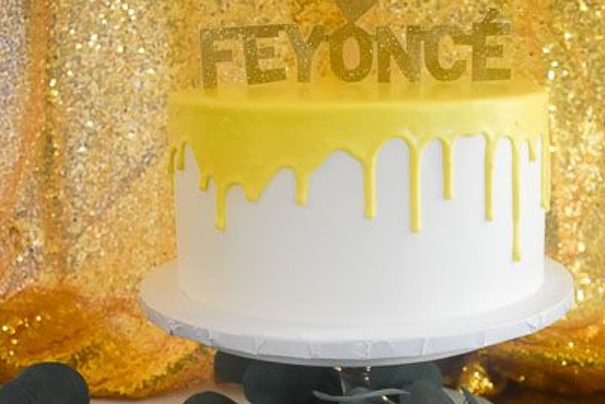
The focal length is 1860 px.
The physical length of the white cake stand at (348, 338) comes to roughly 26 centimetres.
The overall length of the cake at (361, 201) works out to 24 centimetres.
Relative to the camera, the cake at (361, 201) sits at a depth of 119 centimetres.
